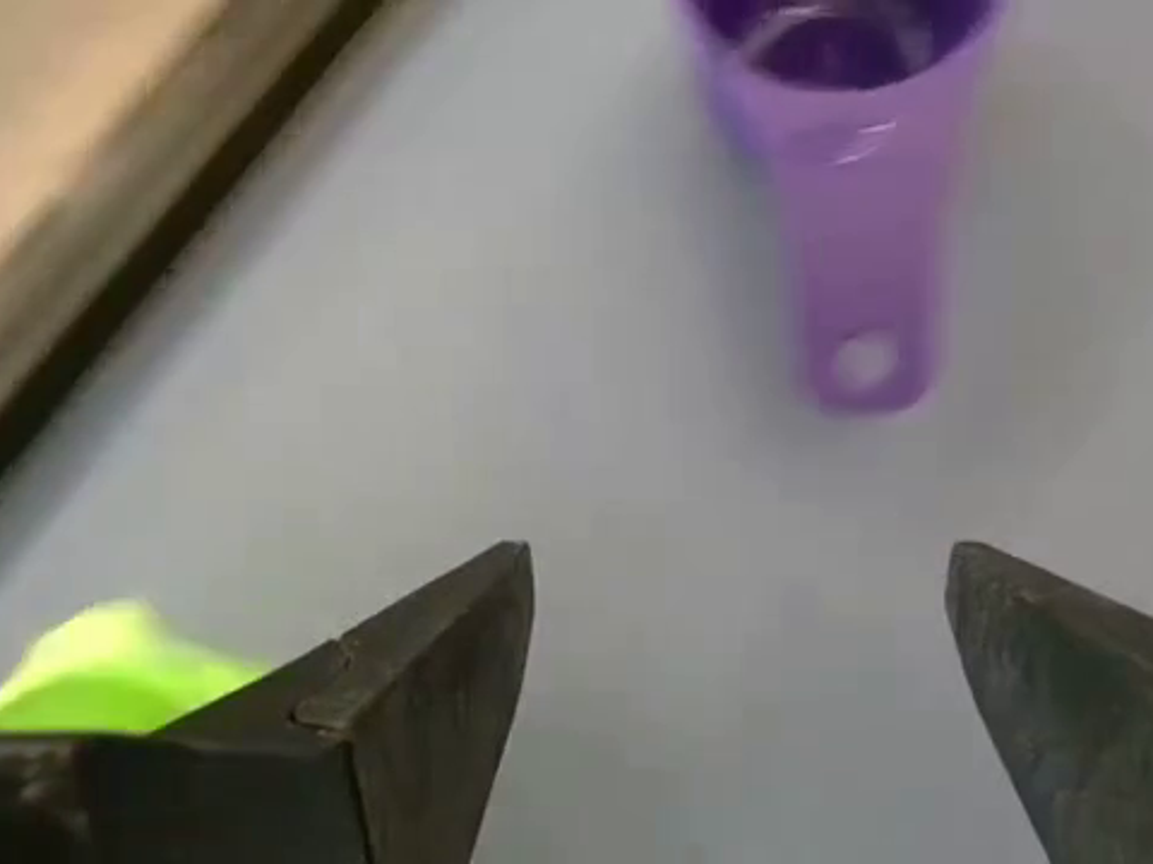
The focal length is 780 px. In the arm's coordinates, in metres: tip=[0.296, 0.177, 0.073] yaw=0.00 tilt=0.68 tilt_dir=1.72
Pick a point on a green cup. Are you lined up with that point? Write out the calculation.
Green cup: at (102, 666)
Going straight down, the gripper lands at: (757, 625)
Error right in the image ≈ -0.125 m
Error up in the image ≈ -0.011 m
Image right, in the arm's axes = (cos(yaw), sin(yaw)) = (cos(0.00), sin(0.00)) = (1.000, 0.000)
Image up, in the arm's axes = (-sin(yaw), cos(yaw)) = (0.000, 1.000)
Move = error right · image right + error up · image up = -0.125 · (1.000, 0.000) + (-0.011) · (0.000, 1.000) = (-0.125, -0.011) m
Goal = tip + move = (0.296, 0.177) + (-0.125, -0.011) = (0.171, 0.166) m
Length of the move = √((-0.125)² + (-0.011)²) = 0.125 m
Lined up (within 0.02 m)? 0.125 ≥ 0.02, so no
